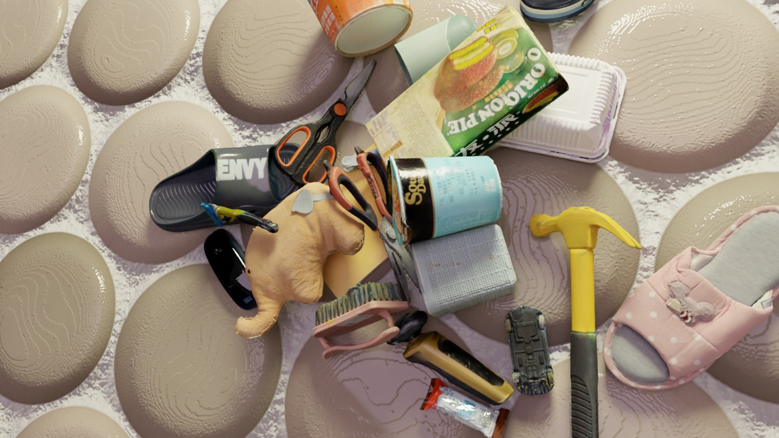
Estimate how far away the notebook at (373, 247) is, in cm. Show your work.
Opposite edges: (363, 150), (338, 296)
Real size parallel to the image plane ≈ 20.9 cm
Apparent size = √((363 - 338)² + (296 - 150)²) = 148 px
Focal length ≈ 560 px
Distance from the camera = focal length · real size / apparent size = 560 · 20.9 / 148 = 79.1 cm
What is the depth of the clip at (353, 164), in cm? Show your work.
Opposite edges: (341, 166), (379, 154)
Real size parallel to the image plane ≈ 5.6 cm
Apparent size = √((379 - 341)² + (166 - 154)²) = 40 px
Distance from the camera = focal length · real size / apparent size = 560 · 5.6 / 40 = 78.4 cm
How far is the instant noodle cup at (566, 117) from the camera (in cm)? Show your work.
Opposite edges: (510, 133), (605, 157)
Real size parallel to the image plane ≈ 12.8 cm
Apparent size = √((605 - 510)² + (157 - 133)²) = 98 px
Distance from the camera = focal length · real size / apparent size = 560 · 12.8 / 98 = 73.1 cm
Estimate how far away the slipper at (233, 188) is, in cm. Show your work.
Opposite edges: (150, 216), (297, 183)
Real size parallel to the image plane ≈ 22.0 cm
Apparent size = √((297 - 150)² + (216 - 183)²) = 151 px
Distance from the camera = focal length · real size / apparent size = 560 · 22.0 / 151 = 81.6 cm
